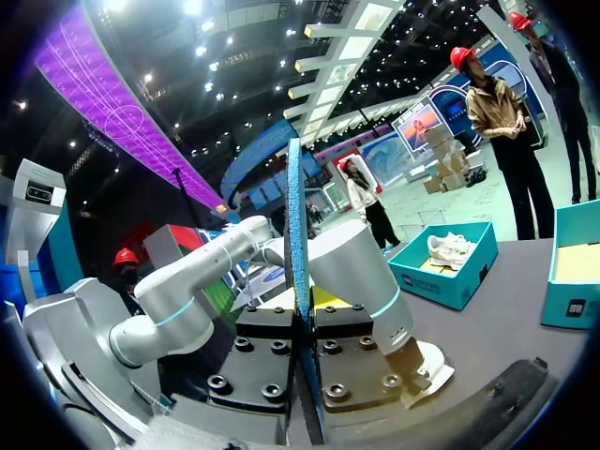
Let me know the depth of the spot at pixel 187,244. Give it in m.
5.12 metres
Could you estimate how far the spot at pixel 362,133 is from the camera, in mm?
7926 millimetres
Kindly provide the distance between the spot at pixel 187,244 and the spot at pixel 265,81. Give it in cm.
581 centimetres
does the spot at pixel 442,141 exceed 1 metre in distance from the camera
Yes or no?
Yes
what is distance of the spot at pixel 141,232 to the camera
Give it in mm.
4881 millimetres
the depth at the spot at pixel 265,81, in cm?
553 centimetres
